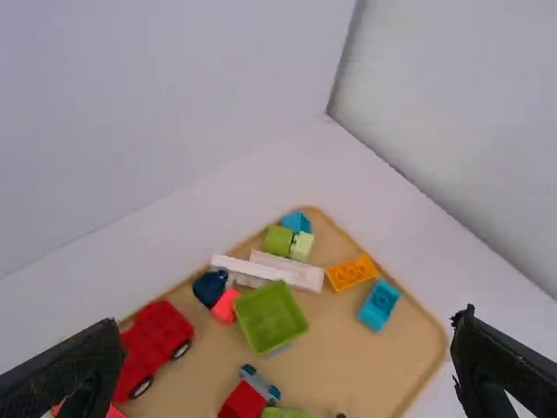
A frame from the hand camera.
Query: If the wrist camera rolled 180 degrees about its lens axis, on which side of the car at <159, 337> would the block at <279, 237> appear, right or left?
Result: left
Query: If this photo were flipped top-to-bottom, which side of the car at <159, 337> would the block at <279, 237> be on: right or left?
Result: right
